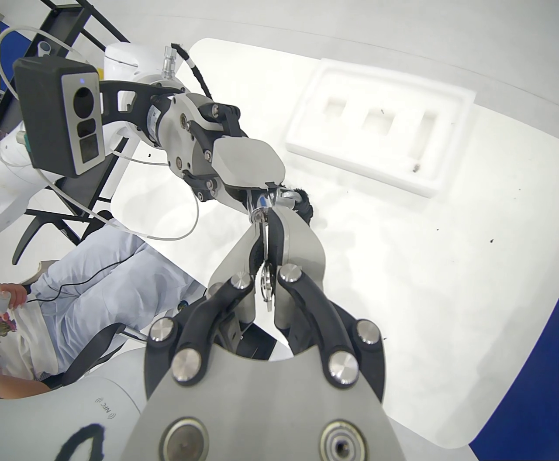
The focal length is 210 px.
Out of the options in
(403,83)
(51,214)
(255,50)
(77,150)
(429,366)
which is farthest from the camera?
(51,214)

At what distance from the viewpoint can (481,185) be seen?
0.361m

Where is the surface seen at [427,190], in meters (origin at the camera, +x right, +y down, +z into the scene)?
(0.275, -0.054, 0.356)

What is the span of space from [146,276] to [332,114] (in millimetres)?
690

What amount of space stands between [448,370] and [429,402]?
68mm

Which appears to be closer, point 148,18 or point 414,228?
point 414,228

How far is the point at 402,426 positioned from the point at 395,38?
1530 millimetres

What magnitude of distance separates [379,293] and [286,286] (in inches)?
15.03

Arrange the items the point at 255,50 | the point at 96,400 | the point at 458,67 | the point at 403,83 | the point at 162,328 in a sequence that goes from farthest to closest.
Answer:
the point at 458,67 > the point at 255,50 > the point at 403,83 > the point at 96,400 > the point at 162,328

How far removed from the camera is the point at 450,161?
350 mm

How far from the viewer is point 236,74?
536 mm

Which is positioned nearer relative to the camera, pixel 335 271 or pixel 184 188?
pixel 335 271

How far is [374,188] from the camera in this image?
41.6 cm

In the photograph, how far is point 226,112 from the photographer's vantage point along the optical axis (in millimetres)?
165

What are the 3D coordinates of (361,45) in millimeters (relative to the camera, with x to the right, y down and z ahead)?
(475, -925, 1042)

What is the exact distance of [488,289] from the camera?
0.336 meters

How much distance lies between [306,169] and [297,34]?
1188 mm

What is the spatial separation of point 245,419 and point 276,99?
1.861 ft

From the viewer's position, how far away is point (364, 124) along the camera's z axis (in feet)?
1.344

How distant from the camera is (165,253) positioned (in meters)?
0.533

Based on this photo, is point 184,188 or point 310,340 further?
point 184,188

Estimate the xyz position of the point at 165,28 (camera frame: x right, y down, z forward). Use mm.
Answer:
(-790, -1426, 1451)

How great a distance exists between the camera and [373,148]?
0.397 meters
